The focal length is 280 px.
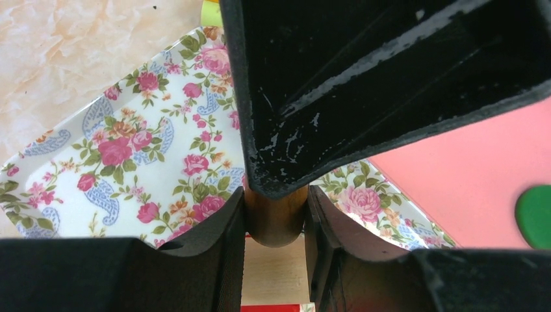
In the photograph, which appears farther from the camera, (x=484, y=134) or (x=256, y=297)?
(x=484, y=134)

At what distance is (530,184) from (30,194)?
415 millimetres

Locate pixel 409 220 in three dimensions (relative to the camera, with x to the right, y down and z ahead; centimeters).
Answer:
(10.7, 5.3, 23.1)

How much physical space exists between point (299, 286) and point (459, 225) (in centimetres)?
16.1

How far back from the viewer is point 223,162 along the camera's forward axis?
8.98 inches

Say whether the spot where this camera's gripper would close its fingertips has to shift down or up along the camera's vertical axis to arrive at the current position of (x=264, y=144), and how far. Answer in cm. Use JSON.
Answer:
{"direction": "up", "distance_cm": 2.2}

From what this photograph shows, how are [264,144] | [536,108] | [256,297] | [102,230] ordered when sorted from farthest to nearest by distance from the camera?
[536,108] → [102,230] → [256,297] → [264,144]

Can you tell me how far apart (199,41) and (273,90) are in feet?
0.726

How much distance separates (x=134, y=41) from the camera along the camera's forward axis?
254 millimetres

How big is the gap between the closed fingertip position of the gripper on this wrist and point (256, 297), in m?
0.060

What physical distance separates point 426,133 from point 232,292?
0.078m

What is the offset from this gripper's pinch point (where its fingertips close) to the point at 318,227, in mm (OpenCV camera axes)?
(13, 6, -51)

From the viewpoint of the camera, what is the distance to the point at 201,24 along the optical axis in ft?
0.817

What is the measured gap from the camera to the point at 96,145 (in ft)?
0.732

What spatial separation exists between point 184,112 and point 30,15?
0.172m

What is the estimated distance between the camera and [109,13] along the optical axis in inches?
10.23

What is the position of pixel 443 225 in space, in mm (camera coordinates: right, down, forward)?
(136, 58, 232)

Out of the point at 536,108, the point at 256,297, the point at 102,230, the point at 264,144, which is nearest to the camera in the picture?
the point at 264,144

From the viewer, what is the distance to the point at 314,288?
4.67 inches

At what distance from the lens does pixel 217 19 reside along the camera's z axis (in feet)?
0.805

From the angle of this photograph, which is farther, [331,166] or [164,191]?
[164,191]

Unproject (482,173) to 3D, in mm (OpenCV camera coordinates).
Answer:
(180, 15, 247)

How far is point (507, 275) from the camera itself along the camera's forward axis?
31 mm

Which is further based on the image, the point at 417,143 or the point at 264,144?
the point at 417,143

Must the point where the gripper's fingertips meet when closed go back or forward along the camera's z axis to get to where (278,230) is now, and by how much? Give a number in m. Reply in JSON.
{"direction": "back", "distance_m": 0.027}

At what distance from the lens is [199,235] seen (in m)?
0.083

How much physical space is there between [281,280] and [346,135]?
0.111 m
